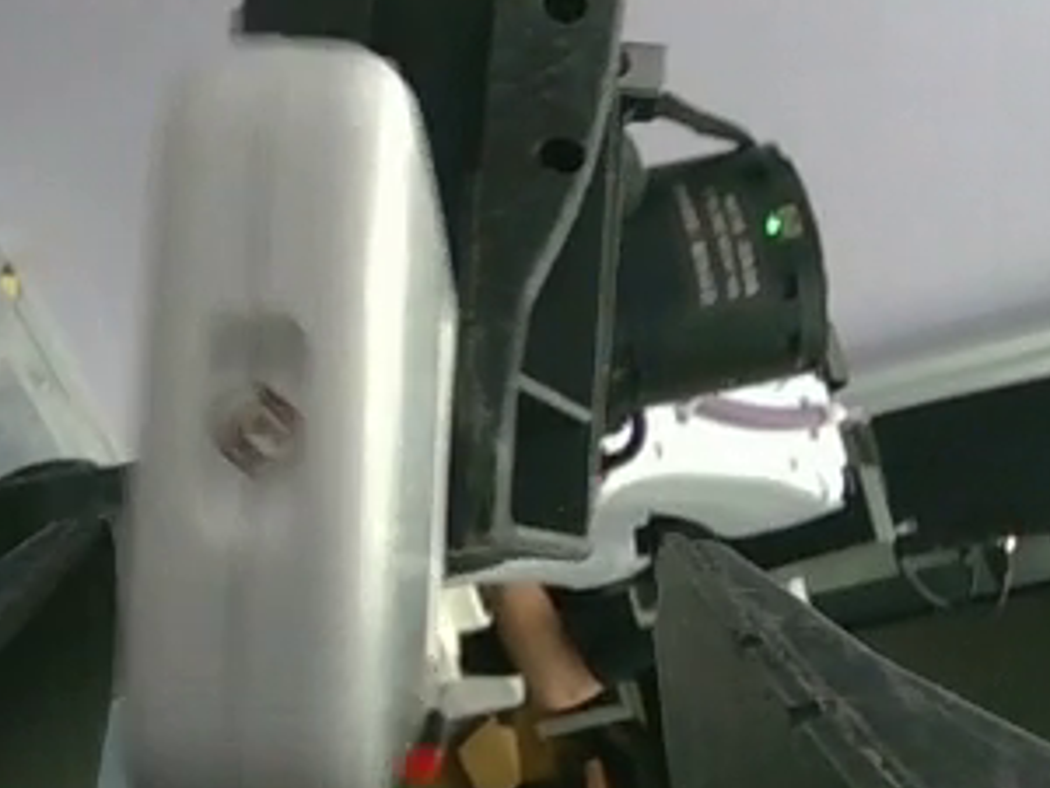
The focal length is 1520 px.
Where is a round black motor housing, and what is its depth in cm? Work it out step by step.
Pixel: (719, 295)
Opposite edges: (679, 164), (729, 386)
Apparent size = sqrt((729 - 679)^2 + (386 - 164)^2) = 228 px
Real size ≈ 5.2 cm
Depth = focal length * real size / apparent size = 1520 * 5.2 / 228 = 34.7 cm
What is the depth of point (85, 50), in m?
0.782
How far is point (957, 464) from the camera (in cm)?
104.8
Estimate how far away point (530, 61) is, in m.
0.251
